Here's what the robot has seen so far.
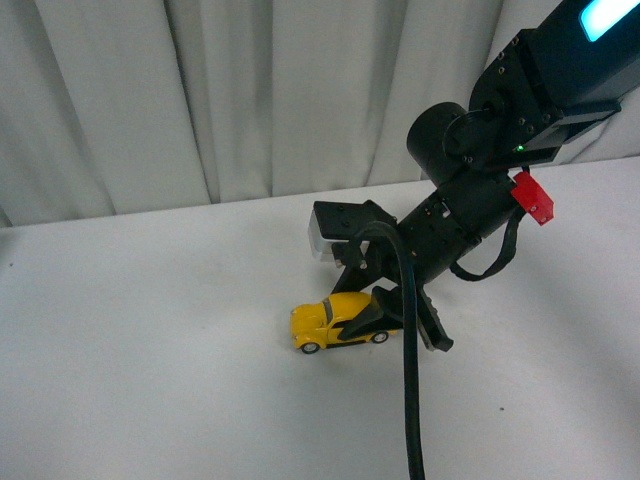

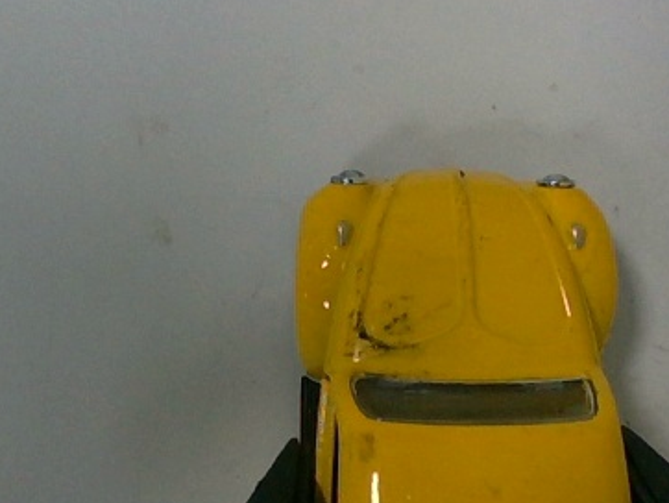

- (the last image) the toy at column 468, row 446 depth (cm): 8
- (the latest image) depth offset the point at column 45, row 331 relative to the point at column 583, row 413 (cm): 4
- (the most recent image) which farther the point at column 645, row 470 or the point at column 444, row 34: point at column 444, row 34
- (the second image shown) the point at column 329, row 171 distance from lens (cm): 13
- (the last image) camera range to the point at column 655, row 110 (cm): 13
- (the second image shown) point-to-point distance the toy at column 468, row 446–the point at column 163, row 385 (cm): 6
